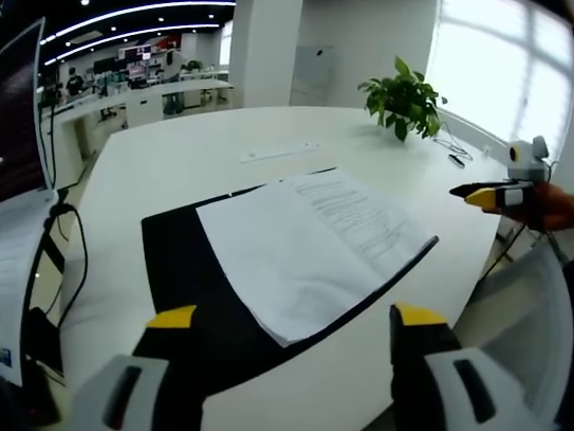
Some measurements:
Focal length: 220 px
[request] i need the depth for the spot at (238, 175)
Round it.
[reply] 20 inches
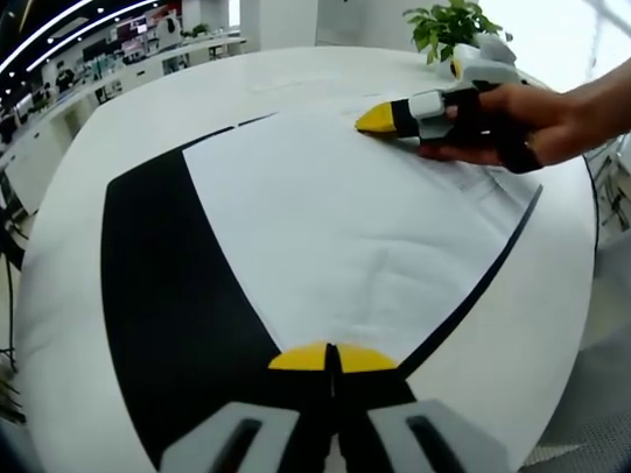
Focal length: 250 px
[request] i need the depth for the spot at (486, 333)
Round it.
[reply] 5 inches
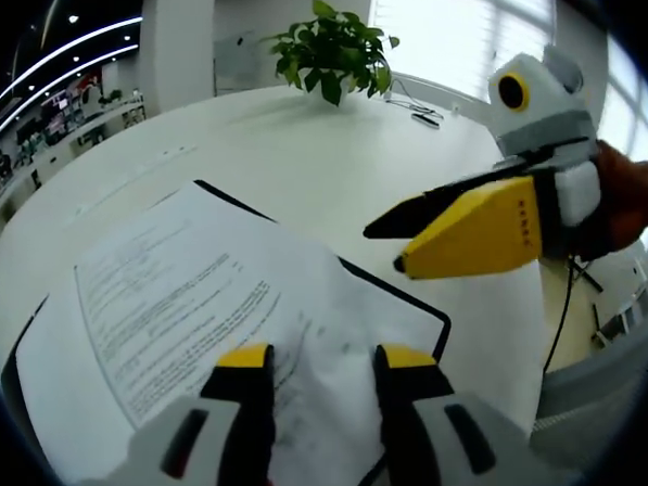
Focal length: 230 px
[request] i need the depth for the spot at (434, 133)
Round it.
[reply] 22 inches
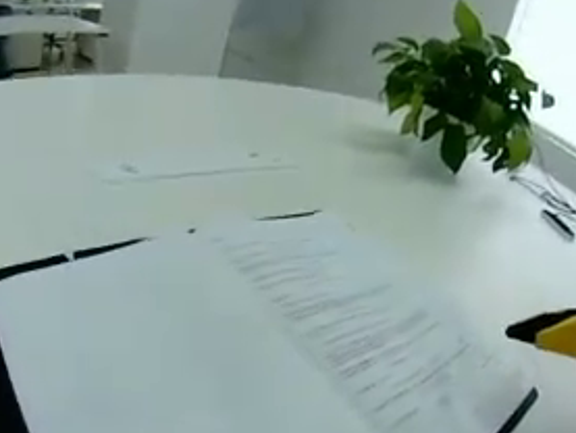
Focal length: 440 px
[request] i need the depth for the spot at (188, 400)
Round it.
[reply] 9 inches
